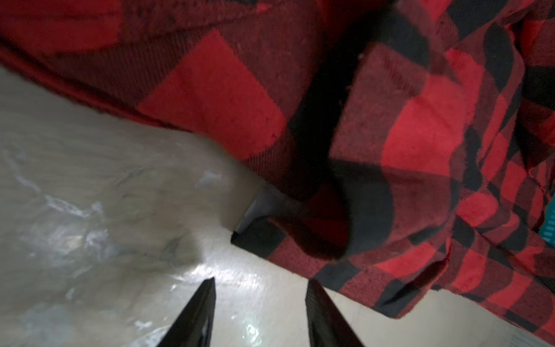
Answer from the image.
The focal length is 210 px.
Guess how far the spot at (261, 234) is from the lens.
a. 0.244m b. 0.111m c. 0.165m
b
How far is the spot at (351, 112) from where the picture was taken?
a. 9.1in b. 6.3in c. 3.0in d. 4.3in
c
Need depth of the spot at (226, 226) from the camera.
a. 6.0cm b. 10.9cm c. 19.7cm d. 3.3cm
b
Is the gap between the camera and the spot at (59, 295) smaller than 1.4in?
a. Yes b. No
b
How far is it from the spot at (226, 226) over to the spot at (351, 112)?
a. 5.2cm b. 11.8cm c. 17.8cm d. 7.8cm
d
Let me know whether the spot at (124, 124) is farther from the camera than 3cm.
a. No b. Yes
b
